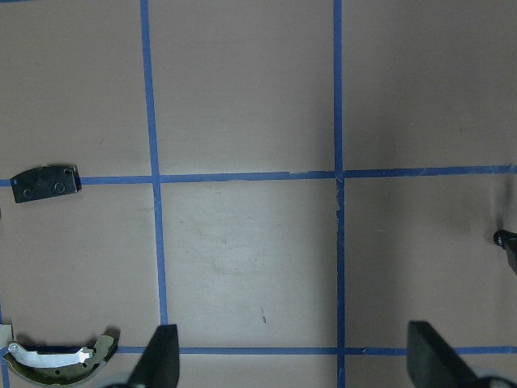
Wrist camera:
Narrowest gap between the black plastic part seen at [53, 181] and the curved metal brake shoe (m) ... 0.19
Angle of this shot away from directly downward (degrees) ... 7
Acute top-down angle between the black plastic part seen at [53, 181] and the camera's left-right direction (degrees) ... 10
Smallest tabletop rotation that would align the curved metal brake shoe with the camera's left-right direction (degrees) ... 6
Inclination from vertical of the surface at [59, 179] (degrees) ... 87
